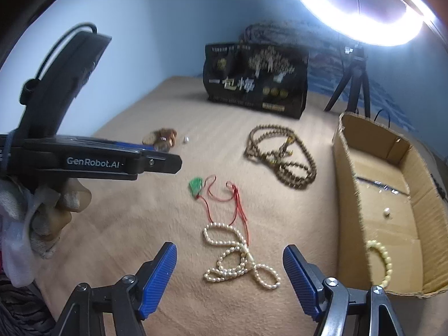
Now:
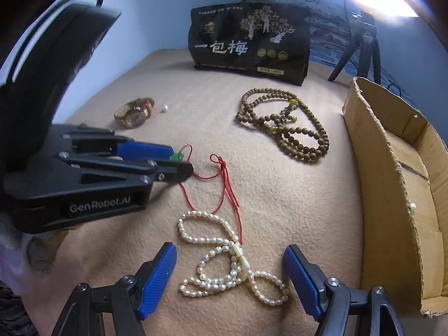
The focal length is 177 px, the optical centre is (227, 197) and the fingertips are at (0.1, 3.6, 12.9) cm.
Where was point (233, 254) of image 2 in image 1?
[242, 252]
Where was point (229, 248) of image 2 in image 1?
[239, 248]
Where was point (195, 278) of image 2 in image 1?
[216, 269]
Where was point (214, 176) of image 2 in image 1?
[229, 199]
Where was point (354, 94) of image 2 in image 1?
[338, 130]
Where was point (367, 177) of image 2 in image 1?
[342, 198]
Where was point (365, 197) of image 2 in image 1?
[342, 213]
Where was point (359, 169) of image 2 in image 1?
[339, 191]
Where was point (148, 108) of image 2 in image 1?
[172, 139]
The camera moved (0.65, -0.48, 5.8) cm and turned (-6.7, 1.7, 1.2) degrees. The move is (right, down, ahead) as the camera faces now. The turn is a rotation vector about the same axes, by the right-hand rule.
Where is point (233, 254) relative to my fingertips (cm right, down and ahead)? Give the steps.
Match in image 1: (242, 252)
Lens distortion: small
Corrected for the turn = (242, 252) rotated by (6.7, -1.7, -1.2) degrees = (237, 230)
Shift in y = 230 - 254 = -24 px
Pixels from centre = 230 - 197 = 33 px
Depth = (focal length · move down - pixels from centre · move ahead) / shift = (177 · (-0.48) - 33 · 5.8) / (-24) = (-84.96 - 191.4) / (-24) = -276.36 / (-24) = 11.5 cm
Right of the camera = (x - centre x) · depth / focal length = (233 - 227) · 11.5 / 177 = 0.4 cm
Down from the camera = (y - centre y) · depth / focal length = (254 - 197) · 11.5 / 177 = 3.7 cm
From the fingertips = (right, down, depth) - fingertips = (0.4, 3.7, 11.5) - (0.1, 3.6, 12.9) = (0.3, 0.1, -1.4) cm
Between the fingers? yes
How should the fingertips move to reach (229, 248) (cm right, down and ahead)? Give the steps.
Match in image 1: (239, 248)
Lens distortion: small
Corrected for the turn = (239, 248) rotated by (6.7, -1.7, -1.2) degrees = (234, 226)
Shift in y = 226 - 248 = -22 px
Pixels from centre = 226 - 197 = 29 px
Depth = (focal length · move down - pixels from centre · move ahead) / shift = (177 · (-0.48) - 29 · 5.8) / (-22) = (-84.96 - 168.2) / (-22) = -253.16 / (-22) = 11.5 cm
Right of the camera = (x - centre x) · depth / focal length = (229 - 227) · 11.5 / 177 = 0.1 cm
Down from the camera = (y - centre y) · depth / focal length = (248 - 197) · 11.5 / 177 = 3.3 cm
From the fingertips = (right, down, depth) - fingertips = (0.1, 3.3, 11.5) - (0.1, 3.6, 12.9) = (0.0, -0.3, -1.4) cm
Between the fingers? yes
